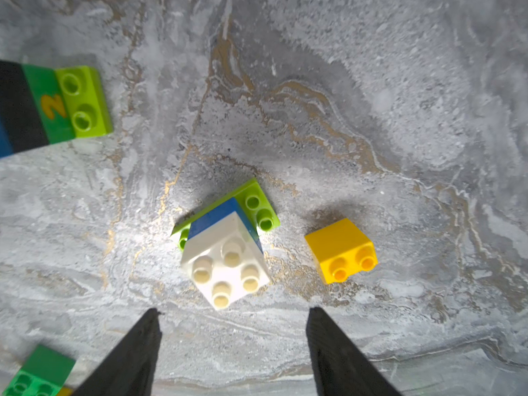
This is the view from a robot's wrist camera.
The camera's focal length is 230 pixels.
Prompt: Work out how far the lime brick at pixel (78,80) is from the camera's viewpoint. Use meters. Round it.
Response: Looks like 0.11m.

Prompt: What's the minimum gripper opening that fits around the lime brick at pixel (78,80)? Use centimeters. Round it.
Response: I'd estimate 2cm.

